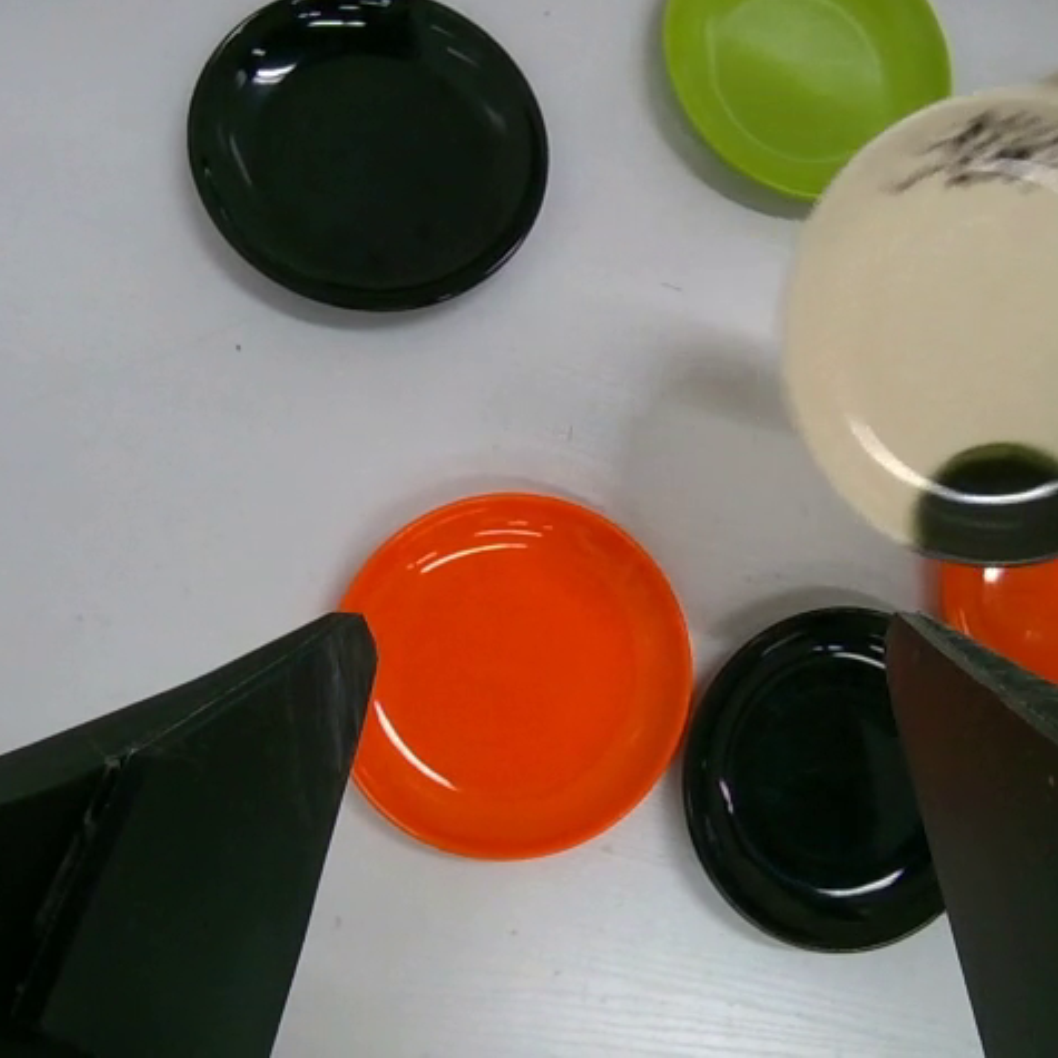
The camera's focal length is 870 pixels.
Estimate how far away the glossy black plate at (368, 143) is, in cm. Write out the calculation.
True size: about 14.9 cm
Edge pixels: (190, 150), (546, 150)
Size in pixels = 546 - 190 = 356 px
Distance = focal length * true size / size in pixels = 870 * 14.9 / 356 = 36.4 cm
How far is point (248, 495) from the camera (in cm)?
36.4
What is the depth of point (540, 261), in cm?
40.2
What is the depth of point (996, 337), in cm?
30.7
